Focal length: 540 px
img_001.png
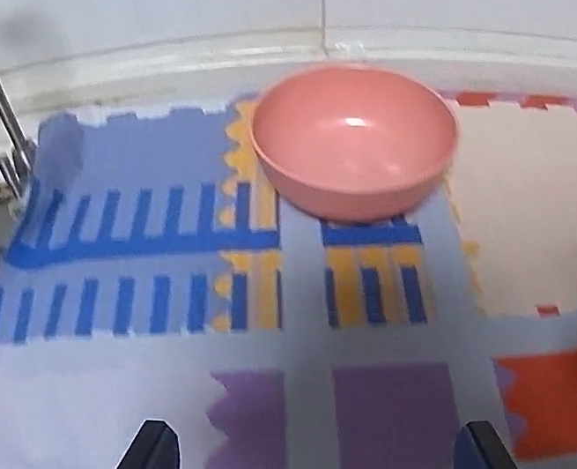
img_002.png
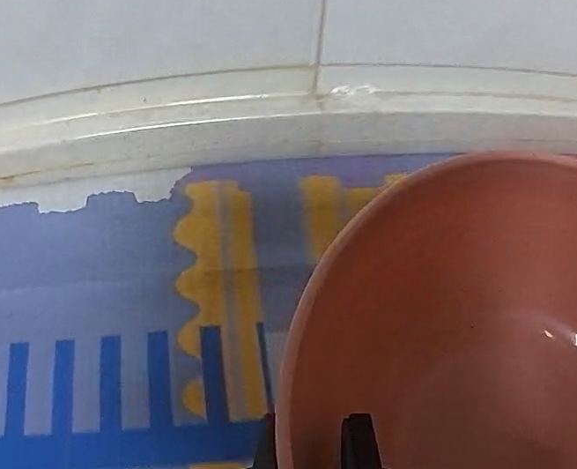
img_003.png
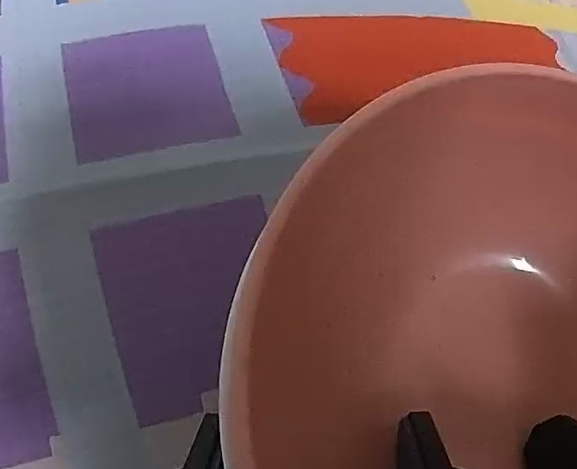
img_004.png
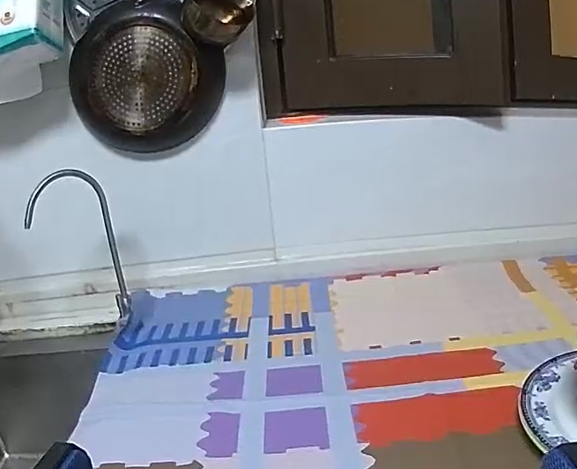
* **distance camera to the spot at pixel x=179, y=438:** 49.3 cm.
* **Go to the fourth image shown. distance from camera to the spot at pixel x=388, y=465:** 42.7 cm.
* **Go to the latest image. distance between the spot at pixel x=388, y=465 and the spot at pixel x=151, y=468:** 21.5 cm.
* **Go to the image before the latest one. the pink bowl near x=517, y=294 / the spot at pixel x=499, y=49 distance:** 18.3 cm.
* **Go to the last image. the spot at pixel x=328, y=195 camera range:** 80.0 cm.
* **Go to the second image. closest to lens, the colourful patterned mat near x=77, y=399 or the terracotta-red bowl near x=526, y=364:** The terracotta-red bowl.
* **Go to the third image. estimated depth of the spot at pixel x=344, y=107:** 21.8 cm.
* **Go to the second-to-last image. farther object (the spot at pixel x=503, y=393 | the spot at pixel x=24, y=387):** The spot at pixel x=24, y=387.
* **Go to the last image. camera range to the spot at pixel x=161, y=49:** 68.6 cm.
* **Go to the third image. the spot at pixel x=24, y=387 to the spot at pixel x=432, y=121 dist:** 13.7 cm.
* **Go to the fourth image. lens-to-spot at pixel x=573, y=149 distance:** 78.2 cm.
